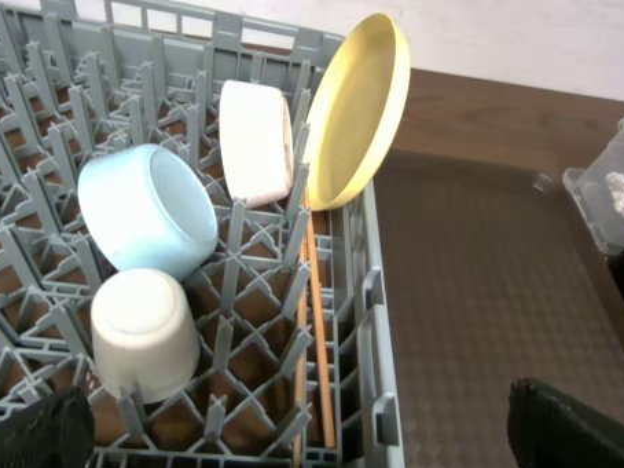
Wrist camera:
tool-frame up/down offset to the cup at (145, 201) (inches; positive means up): -1.3
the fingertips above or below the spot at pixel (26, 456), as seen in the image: above
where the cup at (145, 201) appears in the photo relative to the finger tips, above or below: above
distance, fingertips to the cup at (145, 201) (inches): 9.6
